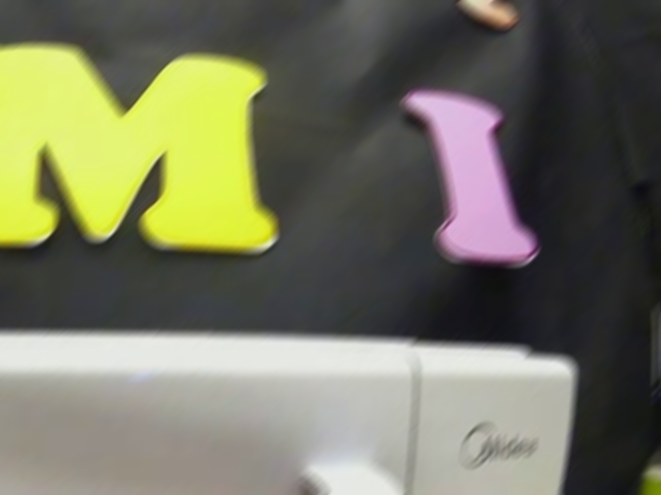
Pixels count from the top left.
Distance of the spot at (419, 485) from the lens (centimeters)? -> 13.6 cm
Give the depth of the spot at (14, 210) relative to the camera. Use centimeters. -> 46.1 cm
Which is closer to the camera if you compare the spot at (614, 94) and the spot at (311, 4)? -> The spot at (311, 4)
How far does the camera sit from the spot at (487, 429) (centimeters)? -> 15.0 cm
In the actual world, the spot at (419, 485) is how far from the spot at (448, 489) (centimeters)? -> 1.1 cm
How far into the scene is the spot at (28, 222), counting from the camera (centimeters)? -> 46.4 cm
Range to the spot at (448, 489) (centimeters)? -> 14.1 cm
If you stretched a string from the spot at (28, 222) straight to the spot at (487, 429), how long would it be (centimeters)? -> 46.5 cm
